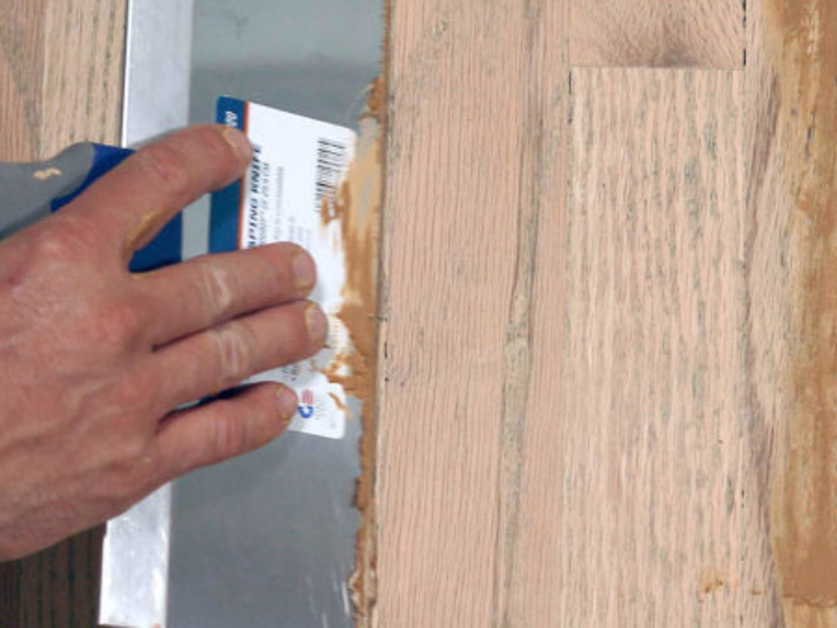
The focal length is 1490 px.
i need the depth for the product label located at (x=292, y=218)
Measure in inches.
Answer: about 20.2 in
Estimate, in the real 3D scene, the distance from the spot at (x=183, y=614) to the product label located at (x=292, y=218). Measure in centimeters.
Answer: about 13.8 cm
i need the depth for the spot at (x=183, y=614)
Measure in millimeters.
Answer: about 492 mm
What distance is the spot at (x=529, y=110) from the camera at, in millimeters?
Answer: about 554 mm
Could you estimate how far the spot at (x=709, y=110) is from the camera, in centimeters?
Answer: about 55.3 cm
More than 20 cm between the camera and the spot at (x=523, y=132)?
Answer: yes
